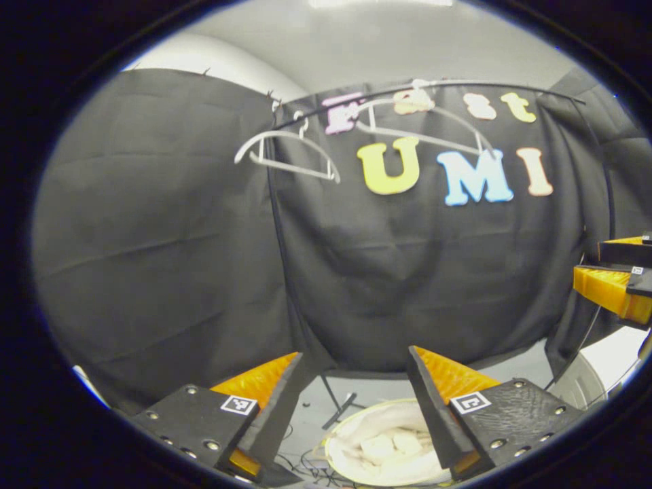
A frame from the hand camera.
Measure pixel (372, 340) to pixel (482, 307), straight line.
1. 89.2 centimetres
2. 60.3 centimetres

2

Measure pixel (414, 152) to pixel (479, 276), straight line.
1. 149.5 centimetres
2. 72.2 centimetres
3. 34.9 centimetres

2

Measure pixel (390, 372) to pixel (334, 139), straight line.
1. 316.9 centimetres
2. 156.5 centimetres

2

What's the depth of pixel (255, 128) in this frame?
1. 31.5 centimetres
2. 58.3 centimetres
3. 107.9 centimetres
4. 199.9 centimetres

3

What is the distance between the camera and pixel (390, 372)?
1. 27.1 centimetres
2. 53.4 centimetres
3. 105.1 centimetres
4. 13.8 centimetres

3

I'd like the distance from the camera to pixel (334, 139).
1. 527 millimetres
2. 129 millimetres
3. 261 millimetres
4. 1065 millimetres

4

